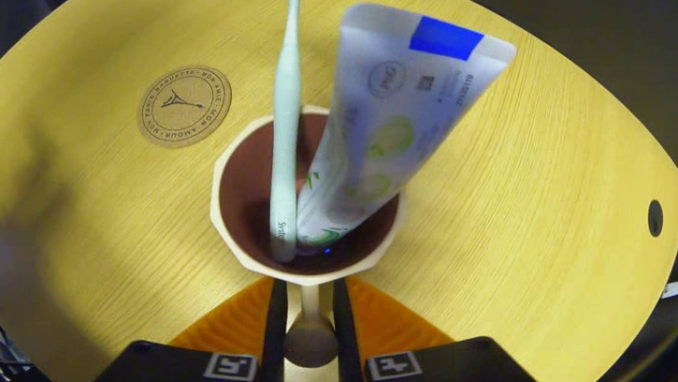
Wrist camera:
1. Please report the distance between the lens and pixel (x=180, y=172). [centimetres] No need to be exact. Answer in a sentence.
Along the camera's viewing axis, pixel (x=180, y=172) is 20 centimeters out.
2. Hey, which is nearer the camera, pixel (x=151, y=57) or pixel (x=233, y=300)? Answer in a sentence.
Checking pixel (x=151, y=57) against pixel (x=233, y=300), the one with less depth is pixel (x=233, y=300).
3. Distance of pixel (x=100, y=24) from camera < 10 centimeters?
no
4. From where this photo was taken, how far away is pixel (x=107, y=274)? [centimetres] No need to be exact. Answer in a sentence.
Pixel (x=107, y=274) lies at roughly 17 centimeters from the camera.
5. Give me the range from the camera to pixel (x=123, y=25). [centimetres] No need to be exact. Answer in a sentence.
The distance between the camera and pixel (x=123, y=25) comes out to 25 centimeters.
